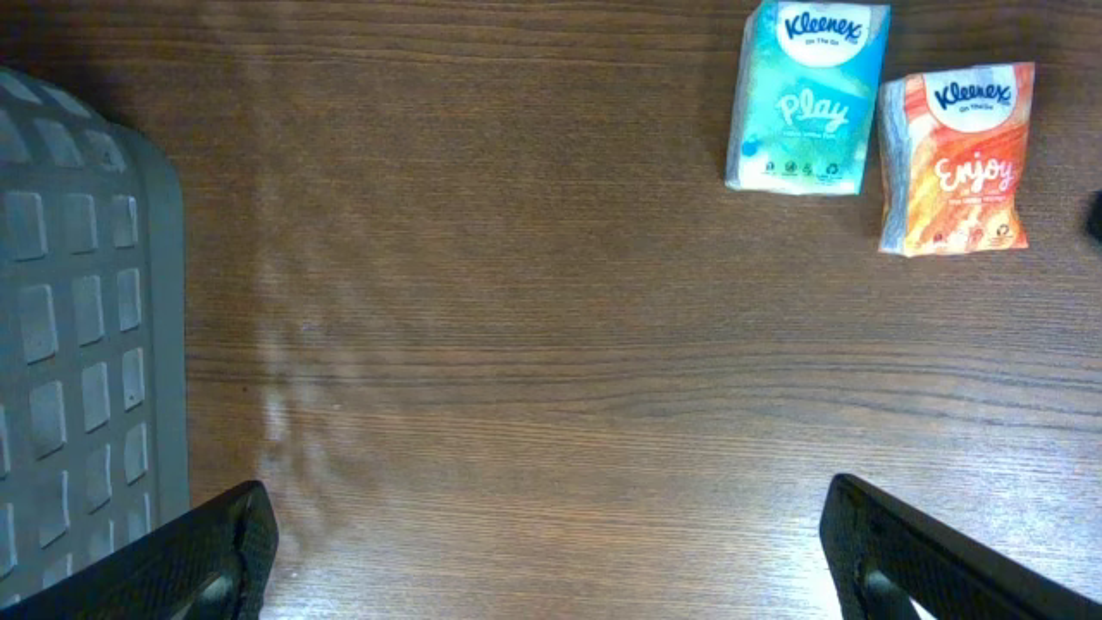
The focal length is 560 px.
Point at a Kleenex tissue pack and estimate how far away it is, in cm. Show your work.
Position in the image: (813, 42)
Edges: (738, 87), (873, 106)
Apparent size = √((873 − 738)² + (106 − 87)²) = 136 px
True size ≈ 5.5 cm
Depth = focal length × true size / apparent size = 560 × 5.5 / 136 = 22.6 cm
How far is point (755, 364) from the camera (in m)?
0.280
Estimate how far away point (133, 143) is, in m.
0.269
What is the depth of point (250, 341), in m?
0.300
